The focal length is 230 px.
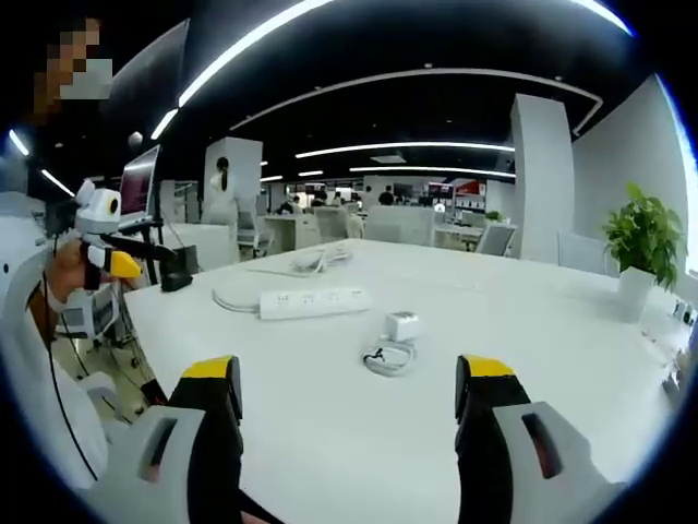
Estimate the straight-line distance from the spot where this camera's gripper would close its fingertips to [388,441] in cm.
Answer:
11.0

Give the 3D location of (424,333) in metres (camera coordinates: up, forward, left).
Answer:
(-0.117, 0.345, -0.123)

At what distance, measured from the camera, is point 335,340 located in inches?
12.96

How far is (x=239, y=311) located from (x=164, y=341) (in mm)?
164

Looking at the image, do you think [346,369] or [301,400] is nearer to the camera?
[301,400]

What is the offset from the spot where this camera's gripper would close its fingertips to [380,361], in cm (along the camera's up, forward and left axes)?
(-6.8, 13.3, -2.7)

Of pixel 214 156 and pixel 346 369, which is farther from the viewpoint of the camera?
pixel 214 156

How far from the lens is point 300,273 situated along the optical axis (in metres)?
0.658

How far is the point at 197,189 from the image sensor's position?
14.989 ft

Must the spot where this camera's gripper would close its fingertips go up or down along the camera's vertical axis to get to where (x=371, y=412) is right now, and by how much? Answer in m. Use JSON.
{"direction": "down", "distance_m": 0.095}

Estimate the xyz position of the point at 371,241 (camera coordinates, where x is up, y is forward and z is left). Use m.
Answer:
(0.107, 1.264, -0.125)

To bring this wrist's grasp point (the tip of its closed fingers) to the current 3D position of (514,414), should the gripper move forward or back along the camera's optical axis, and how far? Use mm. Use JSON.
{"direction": "back", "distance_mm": 82}

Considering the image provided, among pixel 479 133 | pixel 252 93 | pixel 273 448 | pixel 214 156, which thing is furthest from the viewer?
pixel 214 156

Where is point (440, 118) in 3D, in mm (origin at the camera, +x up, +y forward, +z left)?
(2652, 3441, -1698)

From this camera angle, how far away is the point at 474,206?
4625 mm

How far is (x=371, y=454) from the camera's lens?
0.466ft

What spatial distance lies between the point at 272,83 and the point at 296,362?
12.052 ft

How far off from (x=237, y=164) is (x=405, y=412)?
537.8cm

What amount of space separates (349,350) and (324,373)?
0.196 feet

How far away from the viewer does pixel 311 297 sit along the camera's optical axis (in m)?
0.413

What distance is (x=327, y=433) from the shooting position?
165 millimetres

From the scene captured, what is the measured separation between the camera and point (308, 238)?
3042mm

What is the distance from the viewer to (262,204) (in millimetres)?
4260

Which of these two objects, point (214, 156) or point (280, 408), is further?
point (214, 156)

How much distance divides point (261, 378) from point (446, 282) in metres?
0.536

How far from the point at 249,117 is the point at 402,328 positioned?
4668mm

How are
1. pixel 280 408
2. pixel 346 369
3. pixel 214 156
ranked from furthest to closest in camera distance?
1. pixel 214 156
2. pixel 346 369
3. pixel 280 408
